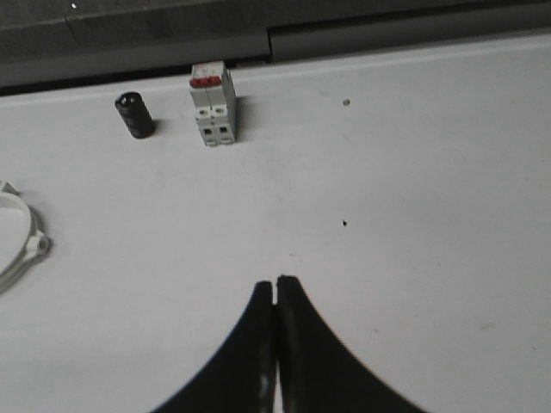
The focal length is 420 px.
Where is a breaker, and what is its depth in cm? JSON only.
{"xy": [212, 104], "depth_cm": 45.4}
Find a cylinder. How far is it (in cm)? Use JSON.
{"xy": [136, 114], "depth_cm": 47.8}
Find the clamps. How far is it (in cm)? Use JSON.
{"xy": [26, 237], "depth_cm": 40.8}
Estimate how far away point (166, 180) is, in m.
0.460
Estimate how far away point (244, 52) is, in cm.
54.8
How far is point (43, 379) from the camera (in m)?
0.341
